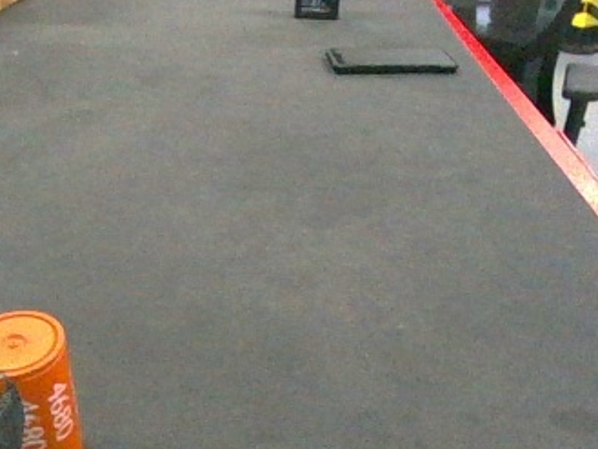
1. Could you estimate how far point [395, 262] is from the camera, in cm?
Roughly 56.8 cm from the viewpoint.
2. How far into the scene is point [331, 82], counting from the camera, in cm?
It's roughly 96.0 cm from the lens.
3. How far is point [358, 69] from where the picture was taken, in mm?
995 mm or so.
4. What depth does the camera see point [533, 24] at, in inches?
Estimated at 73.7 in.
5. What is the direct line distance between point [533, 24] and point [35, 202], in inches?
61.4 in or so.
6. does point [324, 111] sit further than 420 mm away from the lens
Yes
